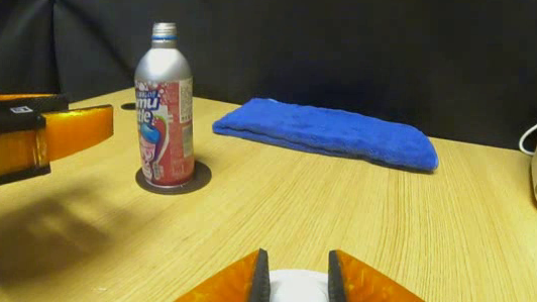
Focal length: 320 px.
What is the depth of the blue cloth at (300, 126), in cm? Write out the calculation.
Physical size ≈ 36.3 cm
Opposite edges: (228, 114), (434, 150)
Apparent size = √((434 − 228)² + (150 − 114)²) = 209 px
Distance = focal length × physical size ÷ apparent size = 320 × 36.3 ÷ 209 = 55.6 cm
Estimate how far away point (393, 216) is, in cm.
33.3
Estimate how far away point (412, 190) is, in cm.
39.5
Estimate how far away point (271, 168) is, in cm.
44.3
